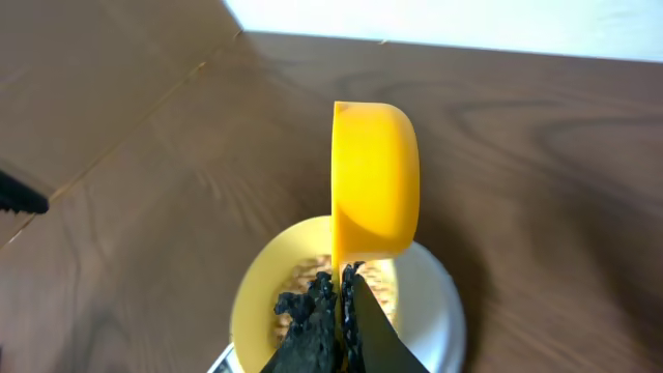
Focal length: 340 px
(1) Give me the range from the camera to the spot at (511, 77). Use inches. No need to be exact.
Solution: 14 inches
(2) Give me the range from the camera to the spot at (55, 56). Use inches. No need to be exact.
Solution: 27 inches
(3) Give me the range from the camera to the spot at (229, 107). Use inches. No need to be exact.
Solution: 25 inches
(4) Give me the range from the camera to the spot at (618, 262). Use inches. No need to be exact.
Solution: 9 inches
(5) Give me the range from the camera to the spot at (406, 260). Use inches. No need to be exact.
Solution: 10 inches
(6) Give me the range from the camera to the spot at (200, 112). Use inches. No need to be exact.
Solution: 27 inches
